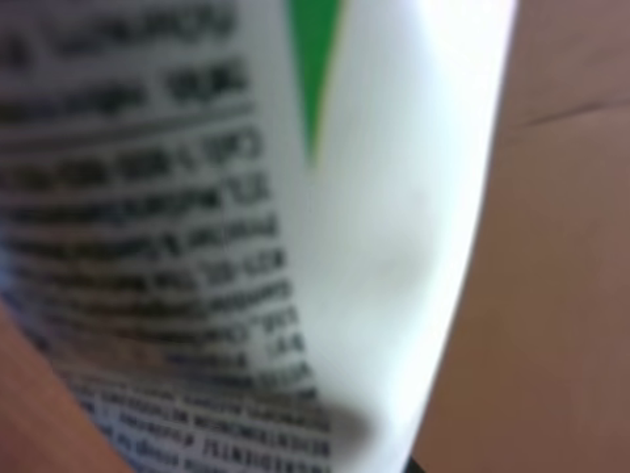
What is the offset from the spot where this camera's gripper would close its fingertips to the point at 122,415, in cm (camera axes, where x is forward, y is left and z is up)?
(-2.2, 3.0, 0.3)

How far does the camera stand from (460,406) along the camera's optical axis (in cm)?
27.8

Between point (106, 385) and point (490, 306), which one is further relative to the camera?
point (490, 306)

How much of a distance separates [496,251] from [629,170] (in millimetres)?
65

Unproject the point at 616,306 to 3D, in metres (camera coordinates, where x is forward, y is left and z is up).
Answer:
(0.228, -0.159, -0.037)

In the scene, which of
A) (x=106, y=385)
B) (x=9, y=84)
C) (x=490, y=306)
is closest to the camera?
(x=9, y=84)

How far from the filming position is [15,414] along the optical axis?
0.179 meters

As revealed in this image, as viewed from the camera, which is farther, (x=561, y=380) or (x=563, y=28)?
(x=561, y=380)

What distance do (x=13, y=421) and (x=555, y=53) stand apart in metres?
0.268

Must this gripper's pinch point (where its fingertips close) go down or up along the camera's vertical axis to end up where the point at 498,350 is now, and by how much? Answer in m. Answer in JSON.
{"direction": "down", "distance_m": 0.032}

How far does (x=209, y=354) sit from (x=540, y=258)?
0.197 metres

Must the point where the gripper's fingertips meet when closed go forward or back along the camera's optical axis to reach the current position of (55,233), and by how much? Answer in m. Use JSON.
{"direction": "back", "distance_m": 0.039}

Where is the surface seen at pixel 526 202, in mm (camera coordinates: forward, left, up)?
(199, -98, 15)

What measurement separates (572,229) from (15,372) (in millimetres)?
264

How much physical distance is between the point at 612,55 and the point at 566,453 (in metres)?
0.263

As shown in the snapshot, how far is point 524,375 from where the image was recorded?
0.260 meters

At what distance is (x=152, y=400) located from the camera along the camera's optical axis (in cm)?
7.1

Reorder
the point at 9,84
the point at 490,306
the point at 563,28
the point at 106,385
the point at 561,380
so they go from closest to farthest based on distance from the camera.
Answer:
the point at 9,84 → the point at 106,385 → the point at 563,28 → the point at 490,306 → the point at 561,380

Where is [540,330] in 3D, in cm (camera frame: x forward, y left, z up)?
(24.1, -12.5, -5.2)

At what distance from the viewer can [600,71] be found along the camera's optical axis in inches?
6.59

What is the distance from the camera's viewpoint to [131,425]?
7.3cm

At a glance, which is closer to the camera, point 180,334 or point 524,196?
point 180,334

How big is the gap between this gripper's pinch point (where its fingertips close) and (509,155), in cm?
14.5

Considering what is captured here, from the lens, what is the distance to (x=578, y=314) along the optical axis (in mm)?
233

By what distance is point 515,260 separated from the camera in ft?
0.710

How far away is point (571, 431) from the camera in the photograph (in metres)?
0.285
